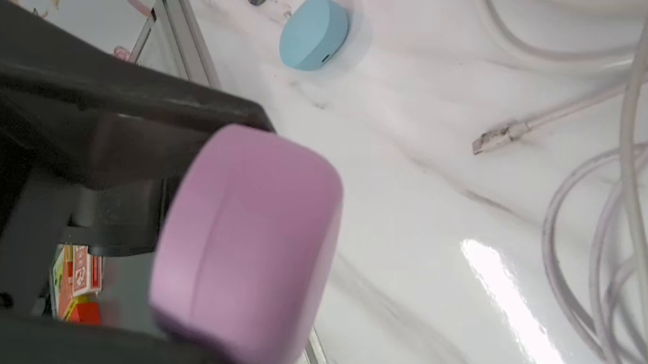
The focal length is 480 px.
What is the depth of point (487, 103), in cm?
26.6
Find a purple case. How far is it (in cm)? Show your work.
Pixel: (252, 222)
Edge pixels: (166, 219), (328, 273)
Apparent size = sqrt((328 - 166)**2 + (273 - 219)**2) = 171 px
Actual size ~ 2.8 cm
Depth = focal length * actual size / apparent size = 480 * 2.8 / 171 = 7.9 cm
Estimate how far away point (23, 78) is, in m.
0.10
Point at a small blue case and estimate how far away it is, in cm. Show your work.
Pixel: (319, 24)
Edge pixels: (289, 66), (336, 3)
Apparent size = sqrt((336 - 289)**2 + (66 - 3)**2) = 79 px
Actual size ~ 5.7 cm
Depth = focal length * actual size / apparent size = 480 * 5.7 / 79 = 34.6 cm
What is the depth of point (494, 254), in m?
0.25
